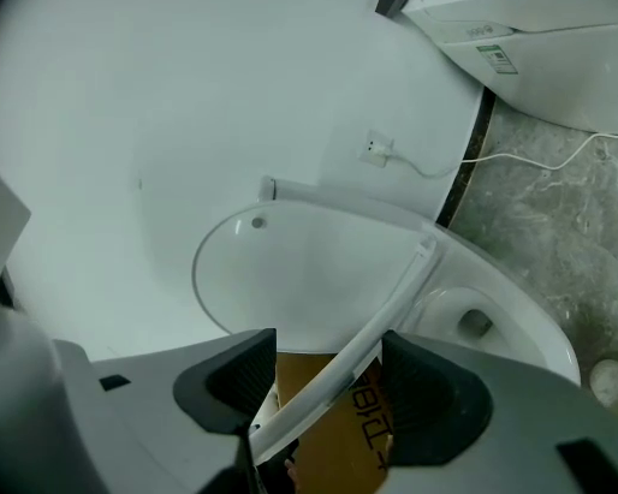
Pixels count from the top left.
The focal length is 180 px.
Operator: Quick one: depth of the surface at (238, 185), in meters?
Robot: 0.437 m from the camera.
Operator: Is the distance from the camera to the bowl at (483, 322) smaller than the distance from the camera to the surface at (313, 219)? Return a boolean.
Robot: false
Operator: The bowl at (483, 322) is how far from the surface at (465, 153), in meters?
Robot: roughly 0.582 m
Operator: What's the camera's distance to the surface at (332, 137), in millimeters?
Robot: It's about 417 mm away.
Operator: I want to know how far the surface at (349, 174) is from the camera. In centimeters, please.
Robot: I'd say 47.1 cm.
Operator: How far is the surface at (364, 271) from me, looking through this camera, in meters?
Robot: About 0.315 m from the camera.
